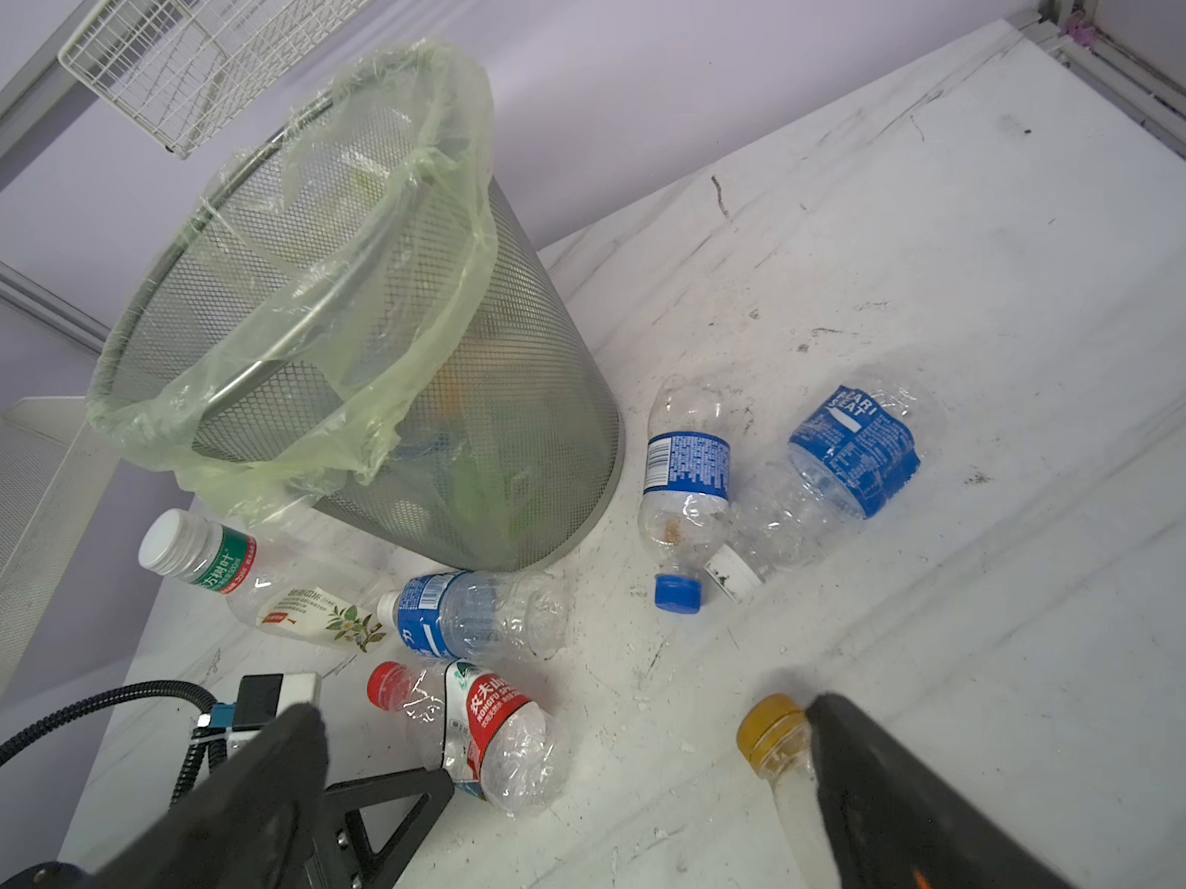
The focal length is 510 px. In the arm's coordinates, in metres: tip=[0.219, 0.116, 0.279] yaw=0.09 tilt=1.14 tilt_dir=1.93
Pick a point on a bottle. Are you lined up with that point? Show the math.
Bottle: pixel (481, 732)
Going straight down, the gripper lands at: (784, 774)
Gap right in the picture ≈ -0.173 m
Gap up in the picture ≈ 0.025 m
Picture right, in the arm's axes = (cos(yaw), sin(yaw)) = (cos(0.09), sin(0.09)) = (0.996, 0.090)
Picture up, in the arm's axes = (-sin(yaw), cos(yaw)) = (-0.090, 0.996)
Move = gap right · picture right + gap up · picture up = -0.173 · (0.996, 0.090) + 0.025 · (-0.090, 0.996) = (-0.175, 0.009) m
Target = tip + move = (0.219, 0.116) + (-0.175, 0.009) = (0.044, 0.125) m
Distance to move = √((-0.175)² + 0.009²) = 0.175 m
Lined up (within 0.02 m)? 0.175 ≥ 0.02, so no
